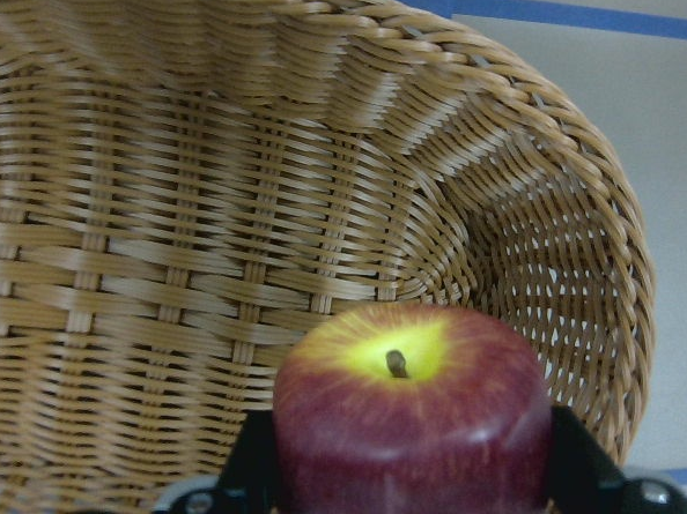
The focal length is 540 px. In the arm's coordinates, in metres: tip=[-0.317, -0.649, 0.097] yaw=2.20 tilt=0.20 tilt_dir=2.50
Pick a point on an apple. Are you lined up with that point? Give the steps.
Apple: at (412, 407)
Going straight down, the gripper lands at: (406, 431)
Error right in the picture ≈ -0.007 m
Error up in the picture ≈ 0.021 m
Picture right, in the arm's axes = (cos(yaw), sin(yaw)) = (cos(2.20), sin(2.20)) = (-0.589, 0.808)
Picture up, in the arm's axes = (-sin(yaw), cos(yaw)) = (-0.808, -0.589)
Move = error right × picture right + error up × picture up = -0.007 × (-0.589, 0.808) + 0.021 × (-0.808, -0.589) = (-0.013, -0.018) m
Target = tip + move = (-0.317, -0.649) + (-0.013, -0.018) = (-0.330, -0.667) m
Length of the move = √((-0.013)² + (-0.018)²) = 0.022 m
Lined up (within 0.02 m)? 0.022 ≥ 0.02, so no
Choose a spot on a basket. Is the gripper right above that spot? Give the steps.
Basket: at (250, 149)
Going straight down, the gripper lands at: (406, 431)
Error right in the picture ≈ -0.044 m
Error up in the picture ≈ 0.094 m
Picture right, in the arm's axes = (cos(yaw), sin(yaw)) = (cos(2.20), sin(2.20)) = (-0.589, 0.808)
Picture up, in the arm's axes = (-sin(yaw), cos(yaw)) = (-0.808, -0.589)
Move = error right × picture right + error up × picture up = -0.044 × (-0.589, 0.808) + 0.094 × (-0.808, -0.589) = (-0.050, -0.091) m
Target = tip + move = (-0.317, -0.649) + (-0.050, -0.091) = (-0.367, -0.740) m
Length of the move = √((-0.050)² + (-0.091)²) = 0.104 m
Lined up (within 0.02 m)? 0.104 ≥ 0.02, so no
